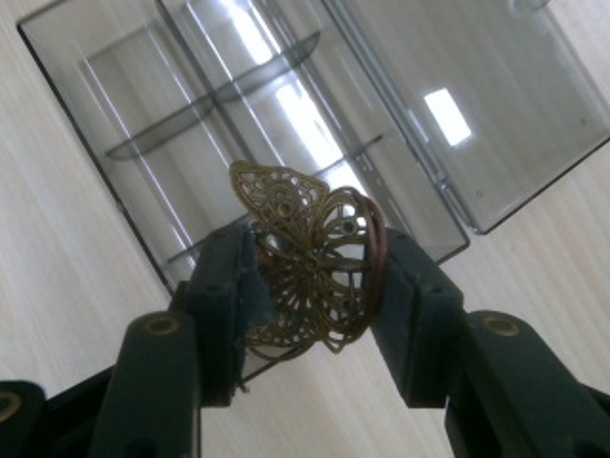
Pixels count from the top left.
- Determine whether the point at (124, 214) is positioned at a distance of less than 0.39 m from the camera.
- yes
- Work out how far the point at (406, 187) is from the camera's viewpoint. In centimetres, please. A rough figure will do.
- 23 cm
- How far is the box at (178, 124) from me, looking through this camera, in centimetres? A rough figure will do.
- 22 cm
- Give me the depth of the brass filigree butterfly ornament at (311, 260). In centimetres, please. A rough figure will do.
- 10 cm
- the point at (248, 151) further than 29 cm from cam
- no
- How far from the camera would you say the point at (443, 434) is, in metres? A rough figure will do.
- 0.23 m
